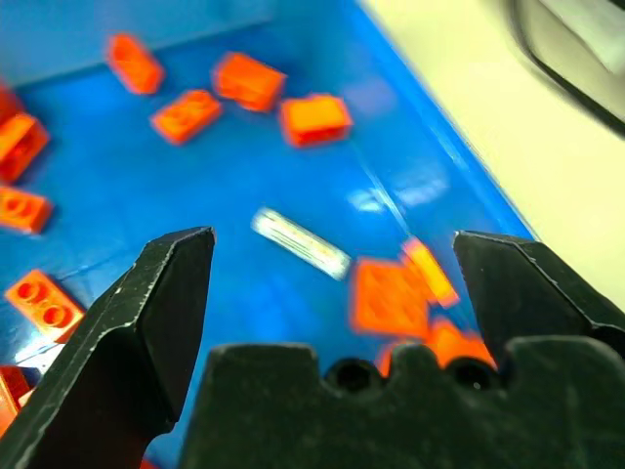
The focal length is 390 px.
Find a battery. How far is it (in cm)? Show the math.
Location: (300, 242)
Edge pixels: (255, 215), (347, 270)
Size in pixels = √((347 − 255)² + (270 − 215)²) = 107 px
Physical size ≈ 5.4 cm
Distance from the camera = focal length × physical size ÷ size in pixels = 390 × 5.4 ÷ 107 = 19.7 cm
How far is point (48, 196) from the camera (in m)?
0.184
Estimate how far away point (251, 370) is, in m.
0.050
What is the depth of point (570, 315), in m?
0.063
